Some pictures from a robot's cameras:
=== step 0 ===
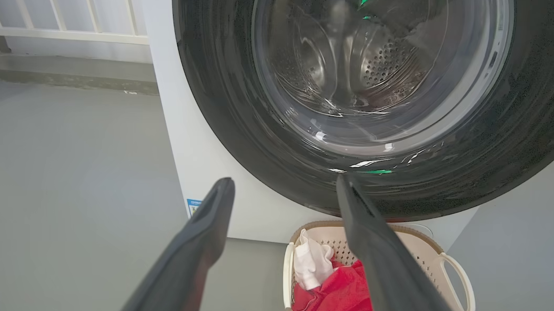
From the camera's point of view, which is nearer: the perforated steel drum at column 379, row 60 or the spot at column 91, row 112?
It looks like the perforated steel drum at column 379, row 60 is nearer.
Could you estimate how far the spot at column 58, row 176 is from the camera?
About 75.3 centimetres.
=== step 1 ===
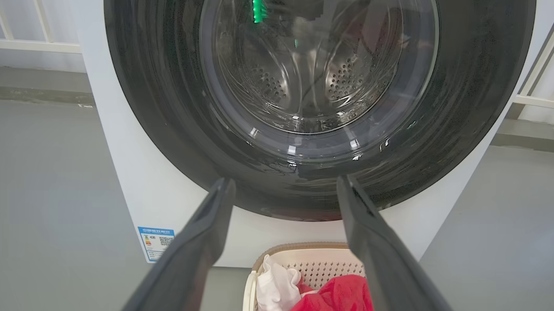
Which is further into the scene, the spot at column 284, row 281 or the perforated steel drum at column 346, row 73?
It would be the spot at column 284, row 281.
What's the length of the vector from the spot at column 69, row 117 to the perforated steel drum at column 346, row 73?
They're about 105.2 centimetres apart.
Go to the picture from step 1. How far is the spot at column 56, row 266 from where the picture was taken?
Close to 55.2 centimetres.
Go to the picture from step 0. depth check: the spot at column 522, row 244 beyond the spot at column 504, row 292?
Yes
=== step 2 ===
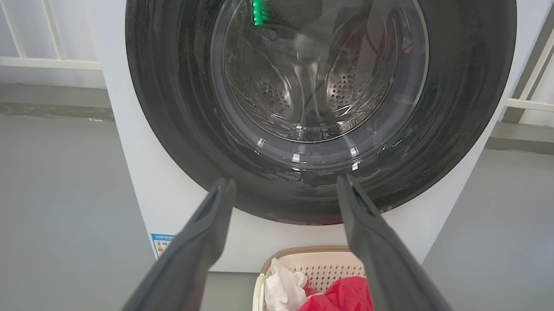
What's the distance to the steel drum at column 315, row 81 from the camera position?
Somewhere near 37.7 centimetres.
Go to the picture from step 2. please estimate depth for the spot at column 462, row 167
The spot at column 462, row 167 sits about 40.8 centimetres away.
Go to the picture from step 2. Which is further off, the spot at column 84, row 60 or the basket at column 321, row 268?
The spot at column 84, row 60 is further away.
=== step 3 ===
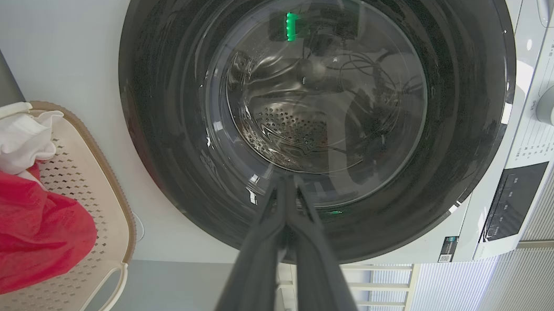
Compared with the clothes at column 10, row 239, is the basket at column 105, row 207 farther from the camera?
Yes
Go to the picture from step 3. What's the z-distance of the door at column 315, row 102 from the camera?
35.5 centimetres, roughly.
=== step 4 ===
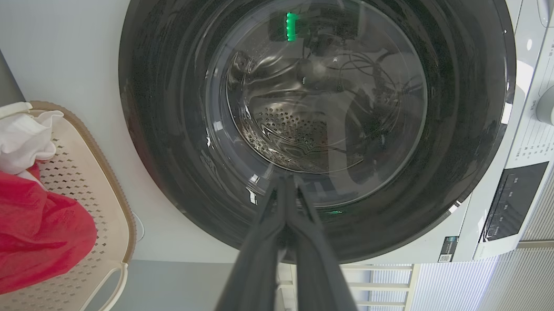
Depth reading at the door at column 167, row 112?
Roughly 32.1 centimetres.
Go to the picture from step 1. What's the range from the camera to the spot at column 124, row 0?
Around 24.3 centimetres.
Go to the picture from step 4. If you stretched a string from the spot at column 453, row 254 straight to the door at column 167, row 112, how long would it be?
Around 49.0 centimetres.
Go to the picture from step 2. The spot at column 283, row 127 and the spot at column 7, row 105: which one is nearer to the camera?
the spot at column 283, row 127
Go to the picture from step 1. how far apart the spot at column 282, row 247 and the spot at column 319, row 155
About 18.8 centimetres.
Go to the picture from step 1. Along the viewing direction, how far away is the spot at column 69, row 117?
Roughly 95.6 centimetres from the viewpoint.
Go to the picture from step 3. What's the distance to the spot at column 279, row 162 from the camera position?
41.0 centimetres, roughly.
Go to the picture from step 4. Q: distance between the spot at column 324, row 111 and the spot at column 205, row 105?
16.5 centimetres
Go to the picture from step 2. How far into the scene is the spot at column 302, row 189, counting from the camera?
Looks like 40.4 centimetres.
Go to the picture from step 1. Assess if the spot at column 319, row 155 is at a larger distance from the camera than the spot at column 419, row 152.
Yes
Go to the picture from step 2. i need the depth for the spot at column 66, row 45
The depth is 97.1 centimetres.
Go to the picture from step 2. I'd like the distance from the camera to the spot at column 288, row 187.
Around 40.3 centimetres.
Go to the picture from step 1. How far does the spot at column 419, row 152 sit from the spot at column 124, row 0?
About 38.4 centimetres apart.
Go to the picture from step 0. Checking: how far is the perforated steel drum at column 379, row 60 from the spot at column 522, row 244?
Roughly 64.7 centimetres in a straight line.
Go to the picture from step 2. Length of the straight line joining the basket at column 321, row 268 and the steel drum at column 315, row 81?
Approximately 35.6 centimetres.
